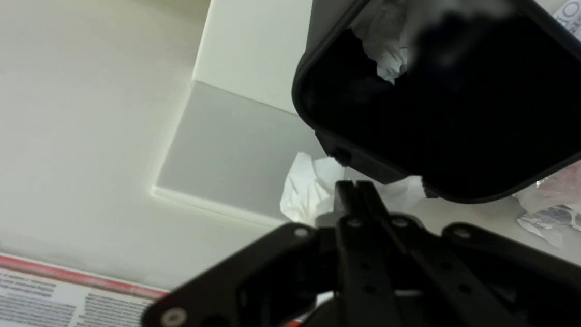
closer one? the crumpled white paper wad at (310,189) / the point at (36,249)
crumpled white paper wad at (310,189)
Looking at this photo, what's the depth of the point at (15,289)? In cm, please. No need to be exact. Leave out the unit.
24
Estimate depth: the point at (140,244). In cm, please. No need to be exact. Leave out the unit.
30
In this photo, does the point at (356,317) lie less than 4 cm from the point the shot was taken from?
no
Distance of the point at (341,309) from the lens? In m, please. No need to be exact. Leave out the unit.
0.09
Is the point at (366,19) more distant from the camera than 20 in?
no
